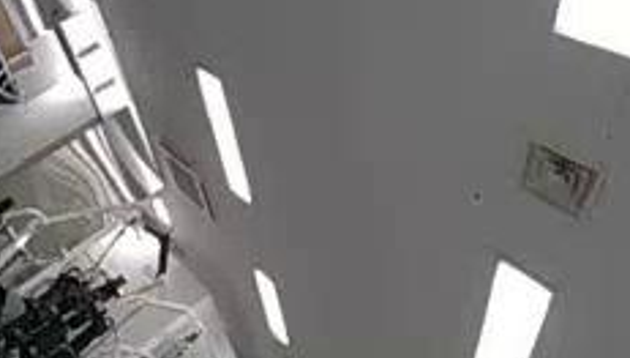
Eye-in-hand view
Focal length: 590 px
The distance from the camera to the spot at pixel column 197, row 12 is 3.86 metres.
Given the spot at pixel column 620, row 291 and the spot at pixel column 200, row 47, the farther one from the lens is the spot at pixel column 200, row 47.
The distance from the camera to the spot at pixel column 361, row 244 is 3.90 metres.
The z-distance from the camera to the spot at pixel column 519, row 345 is 3.06 metres.
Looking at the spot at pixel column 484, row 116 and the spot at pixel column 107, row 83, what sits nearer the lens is the spot at pixel column 484, row 116.
